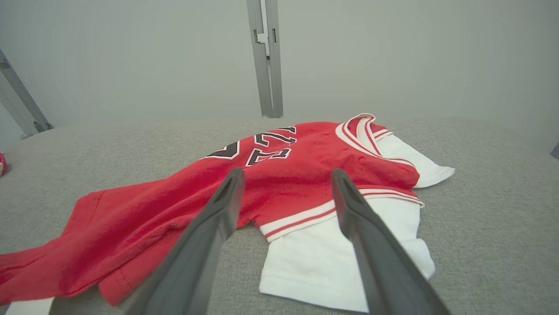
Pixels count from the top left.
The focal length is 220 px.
> Distance of the garment @ 305,175 from the lens? Answer in cm. Roughly is fine. Answer in JSON.
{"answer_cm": 23}
> How far away from the viewer does point 328,22 sit? Answer in cm. Roughly is fine. Answer in JSON.
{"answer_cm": 57}
> What's the z-distance of point 267,26 from the camera? Answer in cm. Roughly is fine. Answer in JSON.
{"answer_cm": 59}
> Straight-line distance, point 72,197 to the garment @ 305,175? Answer in cm. Roughly is fine. Answer in JSON.
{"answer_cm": 29}
